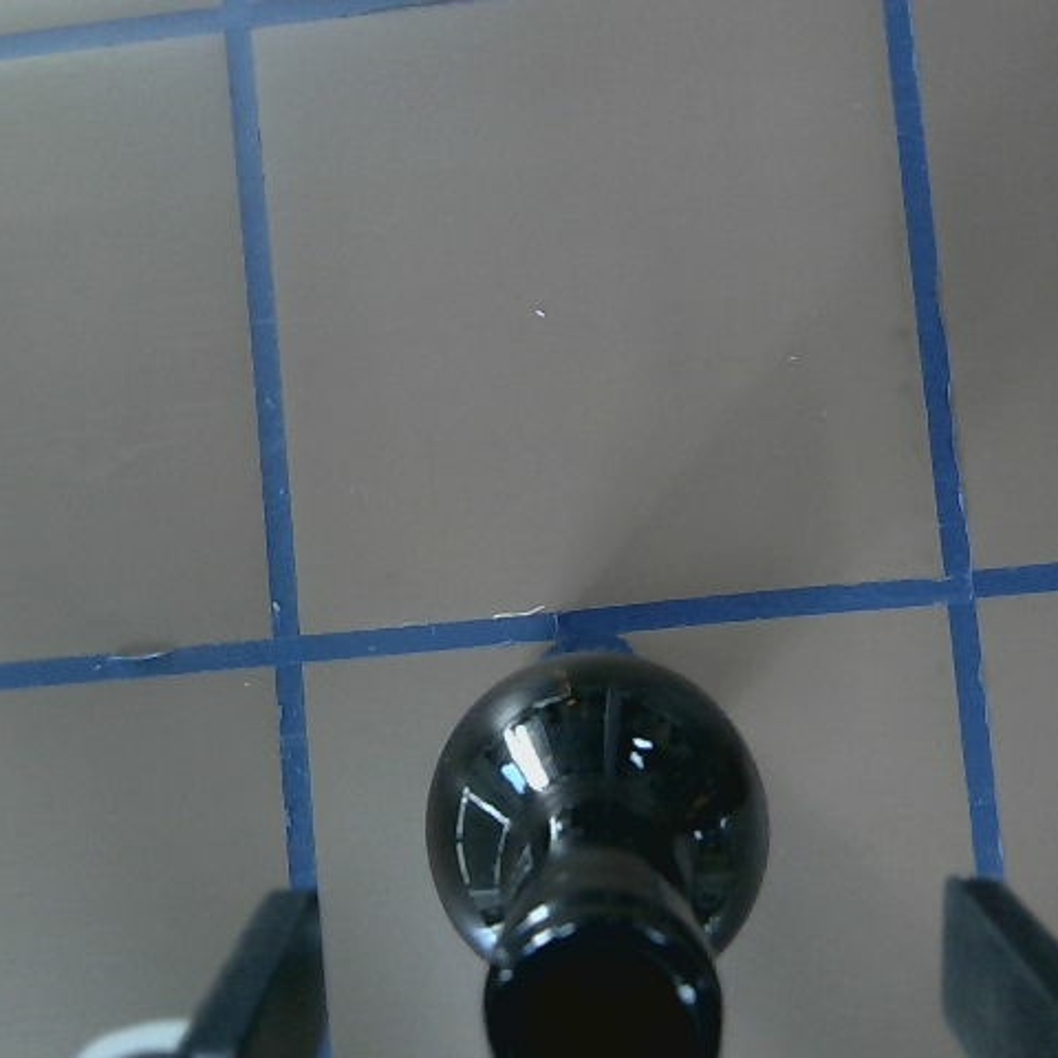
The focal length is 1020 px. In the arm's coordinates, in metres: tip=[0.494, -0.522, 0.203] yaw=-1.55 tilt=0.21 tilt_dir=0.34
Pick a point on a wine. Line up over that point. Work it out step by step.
Wine: pixel (600, 829)
Going straight down, the gripper lands at: (626, 904)
Offset right in the picture: about -0.005 m
Offset up in the picture: about 0.009 m
Picture right, in the arm's axes = (cos(yaw), sin(yaw)) = (cos(-1.55), sin(-1.55)) = (0.021, -1.000)
Picture up, in the arm's axes = (-sin(yaw), cos(yaw)) = (1.000, 0.021)
Move = offset right * picture right + offset up * picture up = -0.005 * (0.021, -1.000) + 0.009 * (1.000, 0.021) = (0.009, 0.005) m
Goal = tip + move = (0.494, -0.522) + (0.009, 0.005) = (0.503, -0.517) m
Distance to move = sqrt(0.009^2 + 0.005^2) = 0.010 m
Lined up already (within 0.02 m)? 0.010 < 0.02, so yes
